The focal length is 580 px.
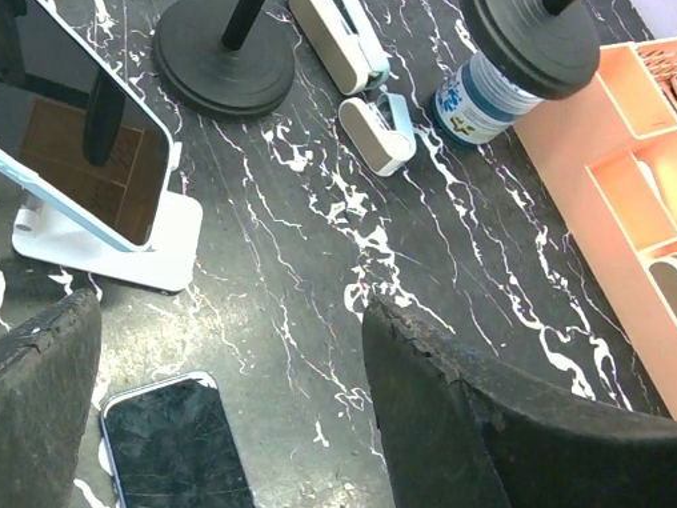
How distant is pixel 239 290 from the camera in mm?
377

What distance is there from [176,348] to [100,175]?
0.429 ft

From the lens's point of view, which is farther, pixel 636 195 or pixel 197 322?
pixel 636 195

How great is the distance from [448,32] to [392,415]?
520 mm

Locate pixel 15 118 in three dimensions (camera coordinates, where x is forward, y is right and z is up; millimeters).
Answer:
(208, -127, 54)

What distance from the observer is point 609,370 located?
0.51 m

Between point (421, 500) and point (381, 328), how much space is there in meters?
0.04

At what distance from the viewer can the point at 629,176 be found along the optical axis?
1.687ft

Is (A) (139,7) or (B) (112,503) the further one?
(A) (139,7)

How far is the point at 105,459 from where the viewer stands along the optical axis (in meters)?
0.30

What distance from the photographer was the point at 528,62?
14.73 inches

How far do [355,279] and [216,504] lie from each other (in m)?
0.18

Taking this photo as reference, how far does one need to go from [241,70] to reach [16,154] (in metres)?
0.24

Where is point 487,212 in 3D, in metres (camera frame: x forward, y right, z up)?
(0.506, 0.120, 0.035)

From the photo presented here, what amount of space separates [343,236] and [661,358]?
28.2 centimetres

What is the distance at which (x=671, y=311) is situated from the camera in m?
0.50

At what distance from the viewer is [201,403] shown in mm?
333

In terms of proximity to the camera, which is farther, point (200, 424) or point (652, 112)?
point (652, 112)

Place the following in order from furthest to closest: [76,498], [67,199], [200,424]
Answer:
[200,424] → [76,498] → [67,199]

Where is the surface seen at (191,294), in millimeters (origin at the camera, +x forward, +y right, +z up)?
(360, -95, -26)

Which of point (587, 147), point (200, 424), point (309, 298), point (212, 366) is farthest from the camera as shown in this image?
point (587, 147)

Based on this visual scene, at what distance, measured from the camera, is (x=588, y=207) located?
0.53 m

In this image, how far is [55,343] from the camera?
10.3cm
